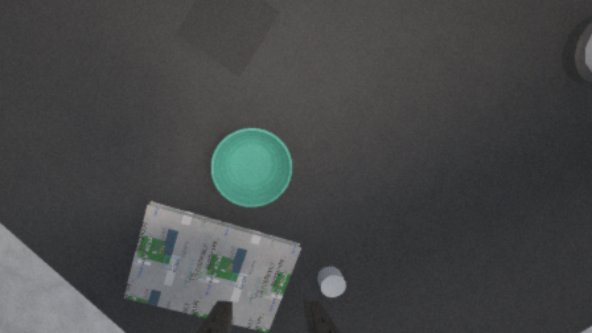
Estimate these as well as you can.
The bowl @ (251, 167) closer than pixel (451, 311)? (yes/no)
Answer:
Yes.
What is the distance between the camera and the book @ (209, 266)? (in centimetres) No need to be exact.
Answer:
43
Pixel (167, 180) closer than pixel (444, 194)? (yes/no)
Answer:
Yes.
